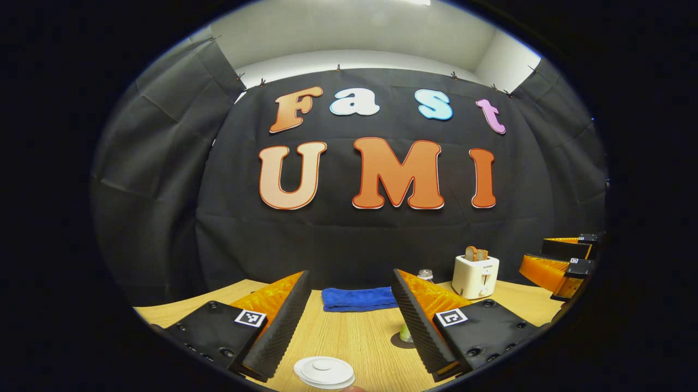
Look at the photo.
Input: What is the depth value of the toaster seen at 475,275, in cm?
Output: 39.8 cm.
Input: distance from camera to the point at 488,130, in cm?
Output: Estimated at 60.3 cm.
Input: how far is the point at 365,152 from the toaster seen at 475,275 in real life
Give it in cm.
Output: Around 66.7 cm.
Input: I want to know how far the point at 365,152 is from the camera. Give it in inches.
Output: Roughly 27.1 in.
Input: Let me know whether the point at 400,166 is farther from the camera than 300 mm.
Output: Yes.
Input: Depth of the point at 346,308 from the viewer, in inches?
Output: 18.2 in.
